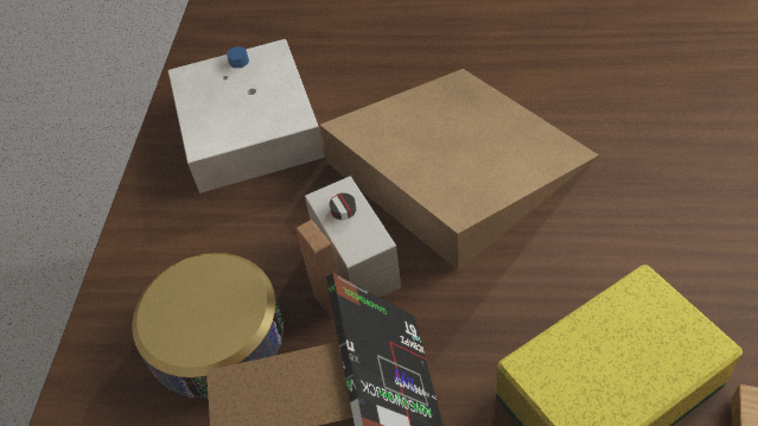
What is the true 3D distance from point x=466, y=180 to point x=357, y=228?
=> ~0.09 metres
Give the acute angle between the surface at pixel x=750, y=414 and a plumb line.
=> ~90 deg
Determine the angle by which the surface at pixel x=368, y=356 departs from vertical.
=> ~34 deg
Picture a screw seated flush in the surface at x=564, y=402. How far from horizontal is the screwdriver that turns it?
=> ~90 deg
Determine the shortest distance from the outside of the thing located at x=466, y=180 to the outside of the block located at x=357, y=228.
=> ~0.02 metres
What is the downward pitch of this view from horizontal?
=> ~51 deg
